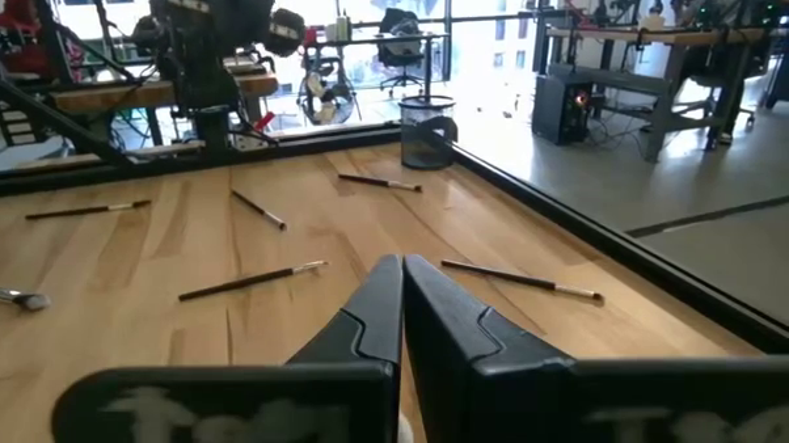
### Cutting the print down the middle and keeping only the right piece, would you still have most of the fluffy-headed silver-ferruled makeup brush at (33, 303)?
A: yes B: no
B

### Would an arrow drawn from the gripper pointing toward the fluffy-headed silver-ferruled makeup brush at (33, 303) aim to the left or right?
A: left B: right
A

